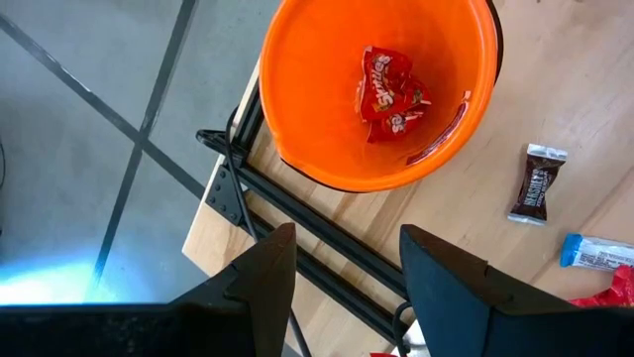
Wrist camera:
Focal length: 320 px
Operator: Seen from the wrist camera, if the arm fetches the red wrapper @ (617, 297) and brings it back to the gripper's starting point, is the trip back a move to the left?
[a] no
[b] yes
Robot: b
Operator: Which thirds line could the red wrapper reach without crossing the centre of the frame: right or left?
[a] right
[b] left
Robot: a
